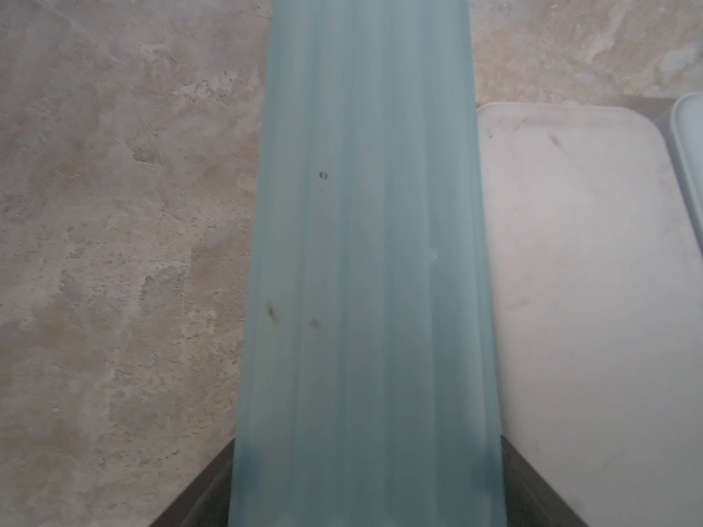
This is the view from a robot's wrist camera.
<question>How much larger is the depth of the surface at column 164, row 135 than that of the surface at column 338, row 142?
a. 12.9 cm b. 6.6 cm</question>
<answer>b</answer>
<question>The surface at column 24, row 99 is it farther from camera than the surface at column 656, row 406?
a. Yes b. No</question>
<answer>a</answer>
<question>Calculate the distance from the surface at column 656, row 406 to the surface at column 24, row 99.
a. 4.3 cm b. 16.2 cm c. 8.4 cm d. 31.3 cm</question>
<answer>d</answer>
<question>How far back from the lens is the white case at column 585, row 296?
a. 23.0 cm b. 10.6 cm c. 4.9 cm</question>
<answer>b</answer>
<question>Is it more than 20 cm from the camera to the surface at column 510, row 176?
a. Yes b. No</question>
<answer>b</answer>
